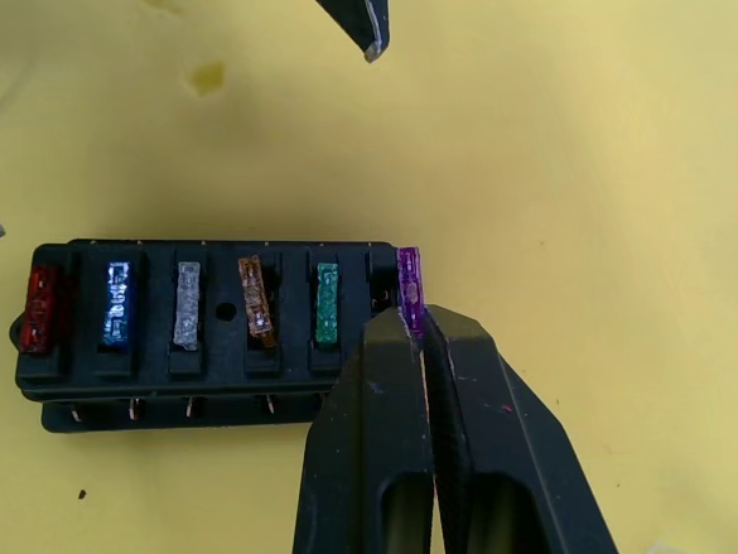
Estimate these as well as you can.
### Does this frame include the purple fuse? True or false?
true

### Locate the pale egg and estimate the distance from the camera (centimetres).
not in frame

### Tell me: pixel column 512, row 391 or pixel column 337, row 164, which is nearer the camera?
pixel column 512, row 391

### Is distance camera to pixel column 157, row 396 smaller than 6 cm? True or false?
false

